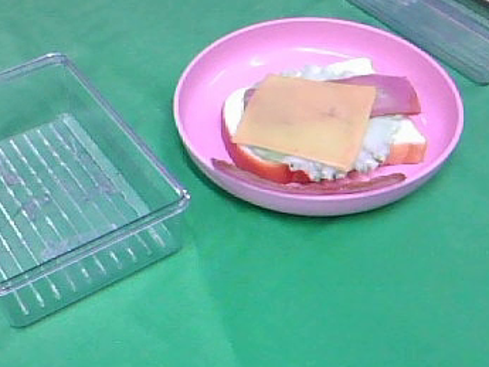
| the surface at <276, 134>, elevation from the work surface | 28 mm. |
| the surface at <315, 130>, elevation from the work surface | 29 mm. |
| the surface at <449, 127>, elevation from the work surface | 25 mm. |
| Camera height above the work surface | 355 mm. |
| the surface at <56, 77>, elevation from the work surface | 33 mm. |
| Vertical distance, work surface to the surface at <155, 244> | 18 mm. |
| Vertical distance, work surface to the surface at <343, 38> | 24 mm. |
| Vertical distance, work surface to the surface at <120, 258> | 20 mm. |
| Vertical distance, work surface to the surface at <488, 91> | 0 mm. |
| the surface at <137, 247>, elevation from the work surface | 23 mm. |
